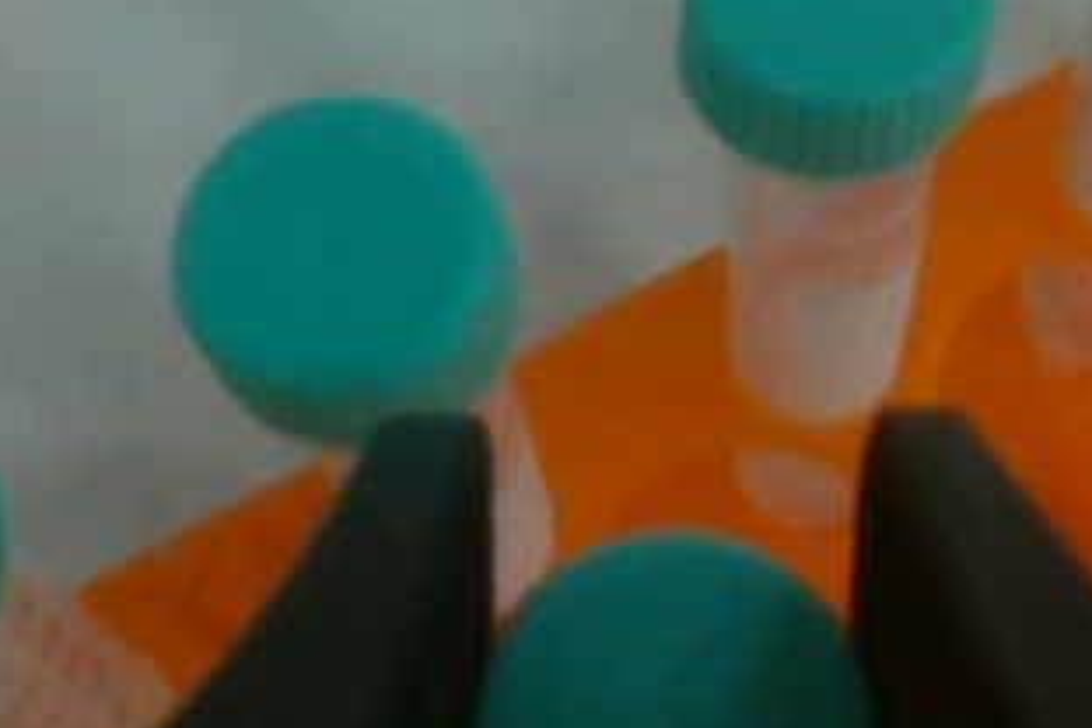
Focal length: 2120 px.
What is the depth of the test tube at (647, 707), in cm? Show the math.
Real span ≈ 1.9 cm
Opposite edges: (481, 707), (869, 707)
Span in the image = 869 - 481 = 388 px
Depth = focal length · real span / span in the image = 2120 · 1.9 / 388 = 10.4 cm
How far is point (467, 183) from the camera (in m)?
0.123
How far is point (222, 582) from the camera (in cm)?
16.3
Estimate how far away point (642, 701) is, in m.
0.103
